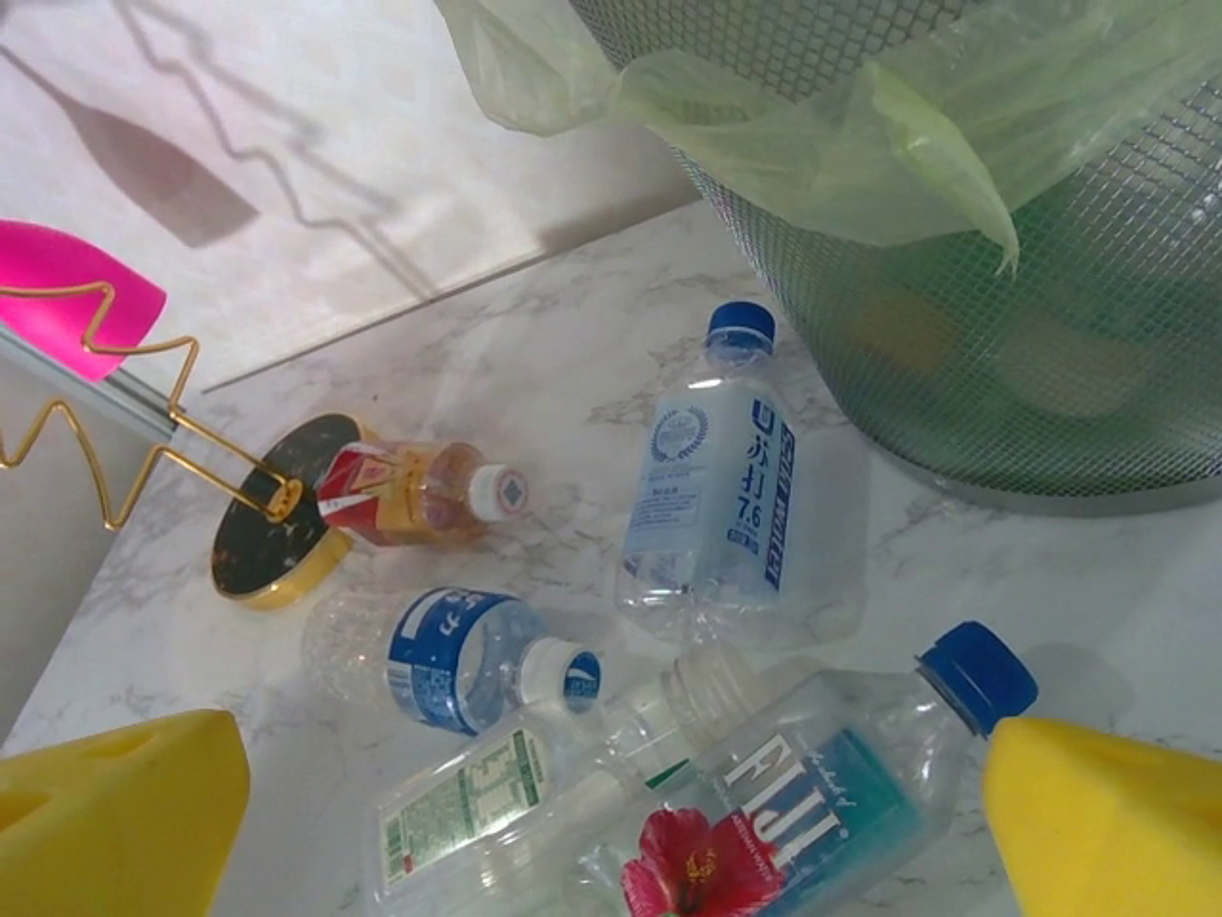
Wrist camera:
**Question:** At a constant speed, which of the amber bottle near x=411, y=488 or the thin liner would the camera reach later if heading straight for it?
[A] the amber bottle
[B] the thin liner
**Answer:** A

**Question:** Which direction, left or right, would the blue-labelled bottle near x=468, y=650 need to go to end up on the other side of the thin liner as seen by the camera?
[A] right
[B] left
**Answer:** A

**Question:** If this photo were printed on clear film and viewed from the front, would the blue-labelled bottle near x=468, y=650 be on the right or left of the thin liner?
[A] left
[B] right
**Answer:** A

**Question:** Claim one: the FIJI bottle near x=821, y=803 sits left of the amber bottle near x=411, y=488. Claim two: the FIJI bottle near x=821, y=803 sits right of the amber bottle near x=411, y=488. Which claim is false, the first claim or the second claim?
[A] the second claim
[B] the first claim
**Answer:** B

